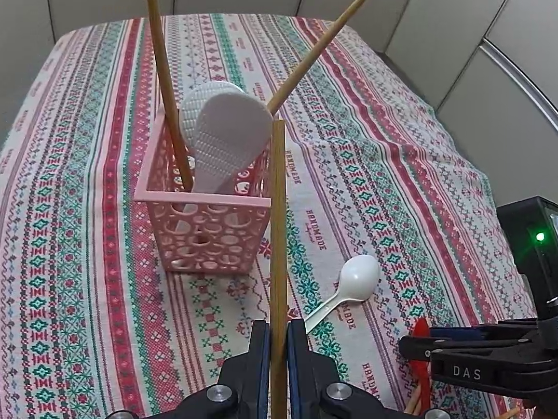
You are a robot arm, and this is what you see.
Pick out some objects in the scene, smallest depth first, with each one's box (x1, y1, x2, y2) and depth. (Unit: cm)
white plastic spoon: [179, 81, 243, 154]; 17.4 cm
white plastic spoon: [193, 91, 273, 193]; 17.6 cm
pink plastic basket: [133, 112, 271, 275]; 18.8 cm
white plastic spoon: [305, 255, 380, 334]; 25.5 cm

